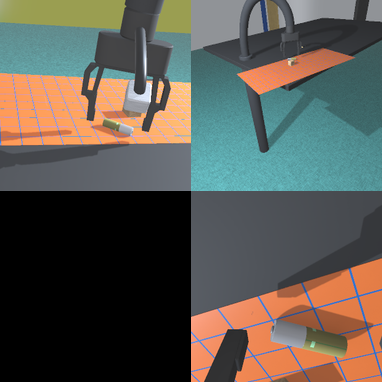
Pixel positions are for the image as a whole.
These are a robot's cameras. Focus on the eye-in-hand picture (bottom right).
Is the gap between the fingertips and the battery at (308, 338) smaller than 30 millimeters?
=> Yep
